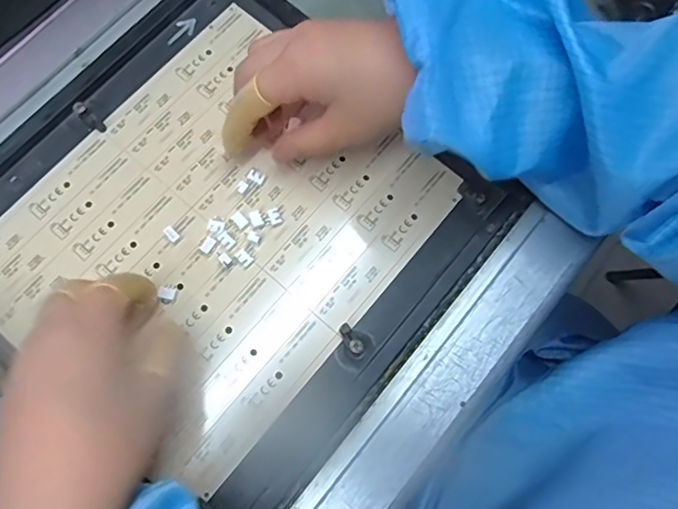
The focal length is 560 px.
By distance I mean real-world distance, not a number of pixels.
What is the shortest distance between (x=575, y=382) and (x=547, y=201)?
11.1 cm

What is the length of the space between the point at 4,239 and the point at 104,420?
0.556 feet

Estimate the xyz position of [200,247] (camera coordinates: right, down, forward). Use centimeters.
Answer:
(-8.7, -0.4, 34.0)

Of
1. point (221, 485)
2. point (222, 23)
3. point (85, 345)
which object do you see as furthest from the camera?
point (222, 23)

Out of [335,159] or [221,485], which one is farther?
[335,159]

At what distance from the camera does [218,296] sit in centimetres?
33.9

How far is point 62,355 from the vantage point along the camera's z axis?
0.779ft

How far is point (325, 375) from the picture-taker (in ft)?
1.099

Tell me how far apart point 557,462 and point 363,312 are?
134 mm

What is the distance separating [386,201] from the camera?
365 mm

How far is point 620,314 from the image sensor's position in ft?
2.136

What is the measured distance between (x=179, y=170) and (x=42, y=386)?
0.166 m

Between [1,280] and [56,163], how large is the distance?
3.21 inches

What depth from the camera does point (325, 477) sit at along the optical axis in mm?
315

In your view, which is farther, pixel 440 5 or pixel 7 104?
pixel 7 104

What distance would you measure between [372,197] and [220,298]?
0.117 meters

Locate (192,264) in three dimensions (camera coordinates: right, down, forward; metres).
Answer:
(-0.092, 0.006, 0.342)

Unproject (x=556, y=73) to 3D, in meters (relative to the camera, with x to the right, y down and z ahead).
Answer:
(0.107, -0.090, 0.283)

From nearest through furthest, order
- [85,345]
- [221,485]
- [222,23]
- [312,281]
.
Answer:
[85,345]
[221,485]
[312,281]
[222,23]

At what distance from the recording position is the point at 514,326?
1.113ft

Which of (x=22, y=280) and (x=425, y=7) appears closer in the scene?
(x=425, y=7)

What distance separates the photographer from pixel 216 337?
333mm

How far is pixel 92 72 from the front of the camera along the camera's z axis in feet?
1.199
